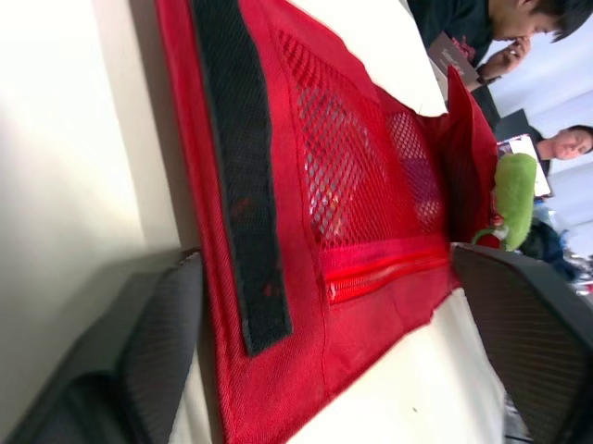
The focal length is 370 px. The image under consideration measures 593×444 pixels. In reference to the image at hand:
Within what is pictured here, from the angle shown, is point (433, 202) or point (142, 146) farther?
point (433, 202)

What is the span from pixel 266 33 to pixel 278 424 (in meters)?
0.119

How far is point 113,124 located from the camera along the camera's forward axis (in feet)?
0.298

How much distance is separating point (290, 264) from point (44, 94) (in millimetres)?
74

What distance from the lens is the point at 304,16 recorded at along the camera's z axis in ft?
0.515

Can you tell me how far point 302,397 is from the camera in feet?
0.351

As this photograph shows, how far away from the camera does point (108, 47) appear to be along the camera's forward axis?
95mm

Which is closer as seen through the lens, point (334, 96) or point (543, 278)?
point (543, 278)

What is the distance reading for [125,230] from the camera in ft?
0.282

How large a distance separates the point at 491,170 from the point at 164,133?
223 millimetres

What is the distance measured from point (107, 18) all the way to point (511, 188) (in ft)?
0.787

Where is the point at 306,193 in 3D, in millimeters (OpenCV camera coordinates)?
(3, -10, 120)

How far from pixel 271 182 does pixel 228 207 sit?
0.055 feet

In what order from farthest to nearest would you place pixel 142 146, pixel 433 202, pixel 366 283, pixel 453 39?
pixel 453 39, pixel 433 202, pixel 366 283, pixel 142 146

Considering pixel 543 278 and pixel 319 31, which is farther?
pixel 319 31

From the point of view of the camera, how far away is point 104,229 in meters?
0.083

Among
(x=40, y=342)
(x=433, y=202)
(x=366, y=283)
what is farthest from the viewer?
(x=433, y=202)

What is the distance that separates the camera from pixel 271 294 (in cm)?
10.3

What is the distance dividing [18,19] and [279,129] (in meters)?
0.067

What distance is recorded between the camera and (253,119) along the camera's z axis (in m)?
0.102

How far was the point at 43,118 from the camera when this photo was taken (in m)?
0.078

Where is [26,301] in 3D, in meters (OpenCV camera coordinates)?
(-0.051, 0.015, 0.068)

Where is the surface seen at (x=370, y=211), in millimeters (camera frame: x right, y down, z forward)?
(31, -5, 155)
